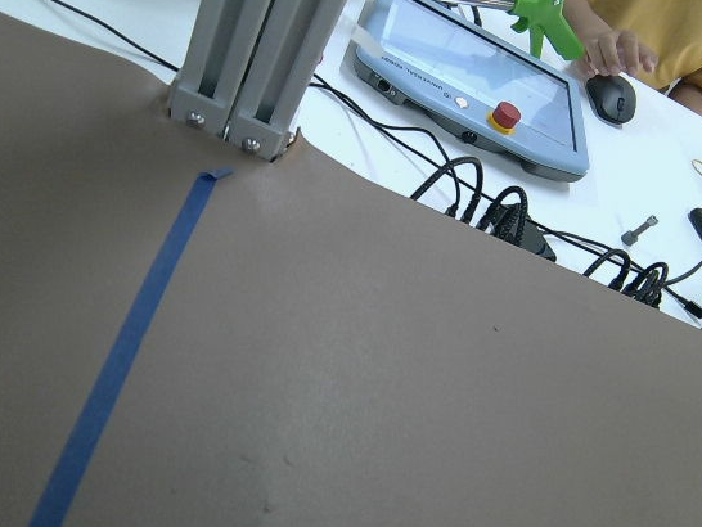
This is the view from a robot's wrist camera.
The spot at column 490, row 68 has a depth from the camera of 73.0 cm.
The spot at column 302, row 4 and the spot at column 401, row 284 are 15.5 cm apart.
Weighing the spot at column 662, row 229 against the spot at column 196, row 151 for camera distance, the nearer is the spot at column 196, row 151.
